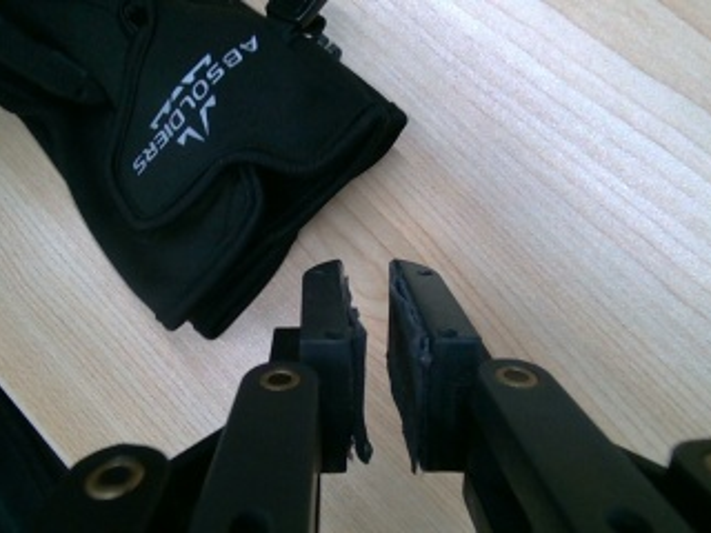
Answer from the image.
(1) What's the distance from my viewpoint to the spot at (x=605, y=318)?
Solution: Roughly 142 mm
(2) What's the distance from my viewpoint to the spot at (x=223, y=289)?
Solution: Roughly 138 mm
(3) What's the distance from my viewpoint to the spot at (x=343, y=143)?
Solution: Roughly 125 mm
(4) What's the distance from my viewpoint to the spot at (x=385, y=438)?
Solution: Roughly 144 mm
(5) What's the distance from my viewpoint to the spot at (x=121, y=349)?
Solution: Roughly 152 mm
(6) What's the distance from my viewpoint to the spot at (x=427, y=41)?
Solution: Roughly 150 mm
